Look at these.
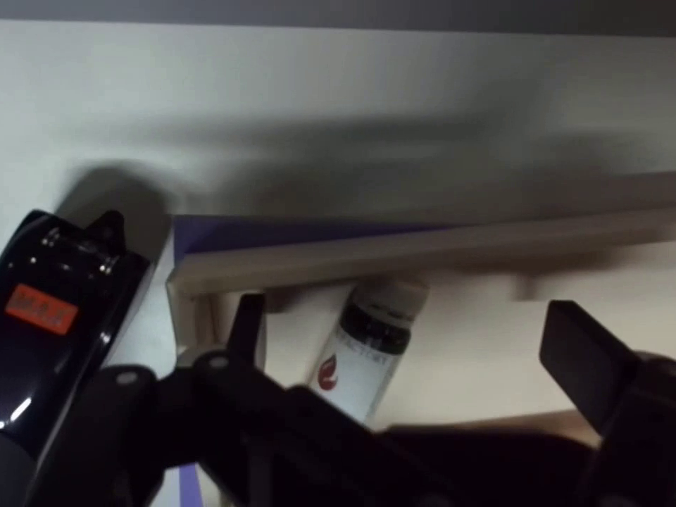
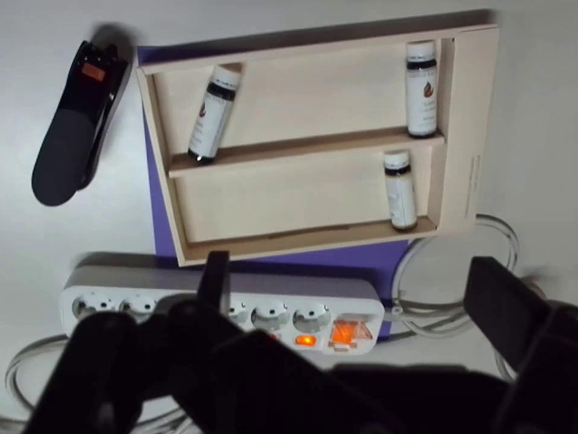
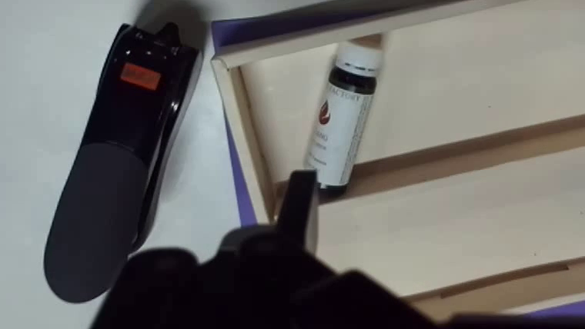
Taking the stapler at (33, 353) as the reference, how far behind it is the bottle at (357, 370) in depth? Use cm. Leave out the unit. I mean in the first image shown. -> 4.2
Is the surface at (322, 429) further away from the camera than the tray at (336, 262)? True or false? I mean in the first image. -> False
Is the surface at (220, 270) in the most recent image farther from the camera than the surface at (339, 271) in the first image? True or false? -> False
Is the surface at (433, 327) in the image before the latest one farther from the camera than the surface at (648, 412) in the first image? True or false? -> True
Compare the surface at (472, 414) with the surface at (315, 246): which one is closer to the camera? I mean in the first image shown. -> surface at (315, 246)
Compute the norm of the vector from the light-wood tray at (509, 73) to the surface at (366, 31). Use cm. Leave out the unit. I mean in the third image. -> 8.7
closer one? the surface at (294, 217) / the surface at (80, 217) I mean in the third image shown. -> surface at (294, 217)
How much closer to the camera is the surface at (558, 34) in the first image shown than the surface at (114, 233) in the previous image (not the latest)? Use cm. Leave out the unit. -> 25.1
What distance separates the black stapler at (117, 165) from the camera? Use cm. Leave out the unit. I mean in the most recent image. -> 24.7
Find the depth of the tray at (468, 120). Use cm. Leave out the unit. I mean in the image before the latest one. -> 38.7
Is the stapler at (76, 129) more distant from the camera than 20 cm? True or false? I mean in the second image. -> True
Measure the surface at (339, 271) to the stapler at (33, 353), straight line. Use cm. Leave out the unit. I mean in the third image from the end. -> 8.5
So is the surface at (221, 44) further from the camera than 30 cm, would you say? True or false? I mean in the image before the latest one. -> True
